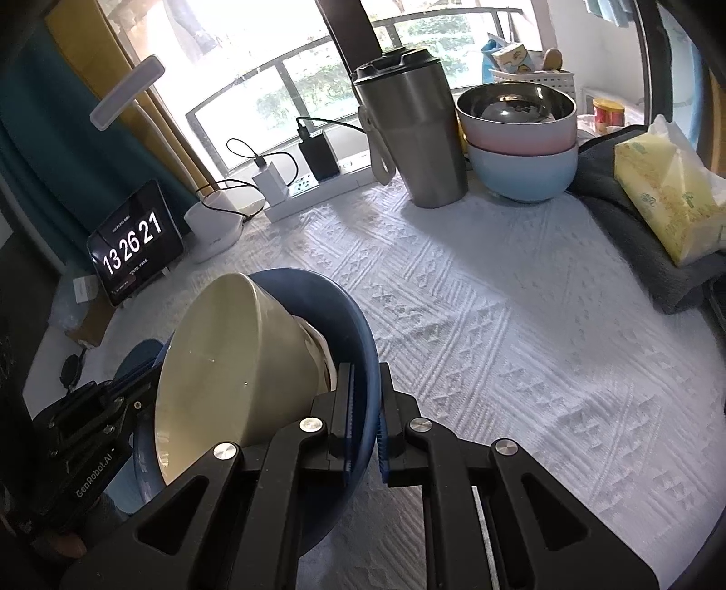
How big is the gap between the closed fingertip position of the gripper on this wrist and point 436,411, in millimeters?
63

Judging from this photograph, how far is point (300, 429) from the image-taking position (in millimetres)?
76

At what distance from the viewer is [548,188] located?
19.4cm

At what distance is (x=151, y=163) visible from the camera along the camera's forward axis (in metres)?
0.359

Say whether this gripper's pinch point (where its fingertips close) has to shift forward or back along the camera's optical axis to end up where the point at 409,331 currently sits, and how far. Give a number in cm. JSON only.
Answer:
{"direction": "forward", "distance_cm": 7.1}

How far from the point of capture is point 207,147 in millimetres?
1664

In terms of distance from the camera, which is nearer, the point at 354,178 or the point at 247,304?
the point at 247,304

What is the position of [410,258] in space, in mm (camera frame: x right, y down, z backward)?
(47, -35, -248)

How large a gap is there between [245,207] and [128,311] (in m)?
0.329

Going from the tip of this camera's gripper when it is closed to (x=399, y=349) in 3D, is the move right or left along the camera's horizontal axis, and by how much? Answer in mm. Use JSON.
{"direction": "right", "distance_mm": 27}

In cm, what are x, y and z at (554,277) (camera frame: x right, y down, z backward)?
(14.9, -1.5, -17.6)

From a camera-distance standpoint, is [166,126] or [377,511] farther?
[166,126]

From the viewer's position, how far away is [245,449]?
0.224 feet

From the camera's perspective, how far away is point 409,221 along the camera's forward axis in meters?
0.284

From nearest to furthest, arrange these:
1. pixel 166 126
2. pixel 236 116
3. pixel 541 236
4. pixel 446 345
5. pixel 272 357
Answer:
pixel 272 357 < pixel 446 345 < pixel 541 236 < pixel 166 126 < pixel 236 116

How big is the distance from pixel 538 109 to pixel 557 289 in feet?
0.574

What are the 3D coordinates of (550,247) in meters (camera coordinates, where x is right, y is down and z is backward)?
(0.161, -0.042, -0.193)

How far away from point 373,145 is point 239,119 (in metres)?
1.902

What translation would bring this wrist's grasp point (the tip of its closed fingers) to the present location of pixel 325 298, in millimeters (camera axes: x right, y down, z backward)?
(-18, -36, -11)

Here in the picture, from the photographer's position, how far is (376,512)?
0.416 ft

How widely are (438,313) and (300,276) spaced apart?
10.7cm

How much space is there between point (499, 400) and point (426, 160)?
0.217 m

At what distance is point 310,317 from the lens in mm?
151

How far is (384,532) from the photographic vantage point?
0.117 m

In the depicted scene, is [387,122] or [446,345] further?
[387,122]

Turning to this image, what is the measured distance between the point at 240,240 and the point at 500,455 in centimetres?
43.4

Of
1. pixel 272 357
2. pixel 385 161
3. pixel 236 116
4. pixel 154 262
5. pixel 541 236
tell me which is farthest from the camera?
pixel 236 116
